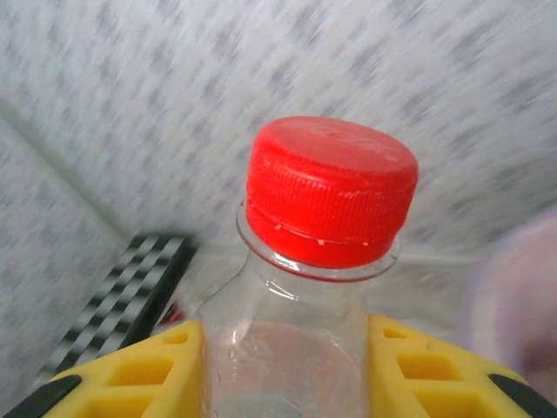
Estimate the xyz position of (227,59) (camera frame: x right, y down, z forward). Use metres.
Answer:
(-0.073, -0.210, 0.475)

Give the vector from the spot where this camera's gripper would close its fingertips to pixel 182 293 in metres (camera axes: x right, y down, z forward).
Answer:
(-0.215, 0.151, 0.653)

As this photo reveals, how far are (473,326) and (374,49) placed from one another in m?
0.33

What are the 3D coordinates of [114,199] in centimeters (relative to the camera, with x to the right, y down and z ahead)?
(-41.7, -2.4, 85.3)

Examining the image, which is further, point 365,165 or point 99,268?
point 99,268

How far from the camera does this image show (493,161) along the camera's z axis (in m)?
0.47

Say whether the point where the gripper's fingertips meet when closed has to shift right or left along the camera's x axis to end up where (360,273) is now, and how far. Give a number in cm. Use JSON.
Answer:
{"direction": "right", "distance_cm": 1.8}

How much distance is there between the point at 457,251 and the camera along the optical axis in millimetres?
605

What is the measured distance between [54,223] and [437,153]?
83.0cm

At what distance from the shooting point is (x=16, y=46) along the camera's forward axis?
1.883 feet

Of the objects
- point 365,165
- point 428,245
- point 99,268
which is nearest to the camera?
point 365,165

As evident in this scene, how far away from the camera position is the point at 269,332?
7.8cm

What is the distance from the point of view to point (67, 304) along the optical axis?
2.707ft

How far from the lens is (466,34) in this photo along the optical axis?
36.7cm

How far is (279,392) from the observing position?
7.5cm

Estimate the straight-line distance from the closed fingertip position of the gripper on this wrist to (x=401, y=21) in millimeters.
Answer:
398

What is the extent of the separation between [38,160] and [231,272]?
507 mm

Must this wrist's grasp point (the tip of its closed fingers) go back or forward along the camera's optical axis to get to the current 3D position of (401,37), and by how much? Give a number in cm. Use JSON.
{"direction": "forward", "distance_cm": 29.5}

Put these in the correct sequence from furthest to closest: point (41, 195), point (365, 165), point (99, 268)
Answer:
1. point (99, 268)
2. point (41, 195)
3. point (365, 165)

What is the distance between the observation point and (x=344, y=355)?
0.245 feet

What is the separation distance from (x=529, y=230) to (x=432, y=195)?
27.5 cm

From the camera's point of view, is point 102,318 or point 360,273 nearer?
point 360,273

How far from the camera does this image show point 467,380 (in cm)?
6.1

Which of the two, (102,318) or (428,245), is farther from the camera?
(102,318)

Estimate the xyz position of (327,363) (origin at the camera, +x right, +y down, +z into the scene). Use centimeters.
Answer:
(1.0, 3.1, 6.7)

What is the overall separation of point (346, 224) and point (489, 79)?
42.7 centimetres

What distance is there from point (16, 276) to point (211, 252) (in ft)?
1.37
